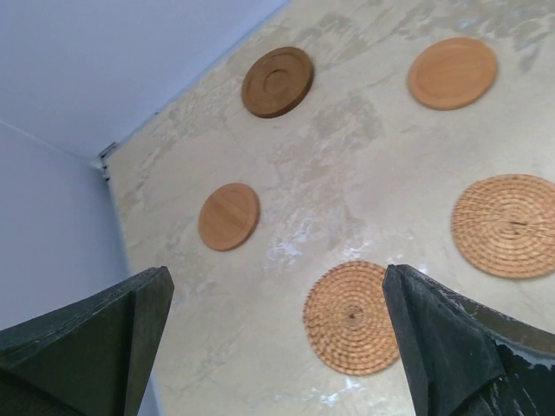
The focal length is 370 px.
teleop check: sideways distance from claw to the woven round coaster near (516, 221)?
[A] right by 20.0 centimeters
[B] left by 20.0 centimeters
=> [A]
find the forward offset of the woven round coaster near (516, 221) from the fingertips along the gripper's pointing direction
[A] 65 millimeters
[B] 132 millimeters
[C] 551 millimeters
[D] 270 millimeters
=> [B]
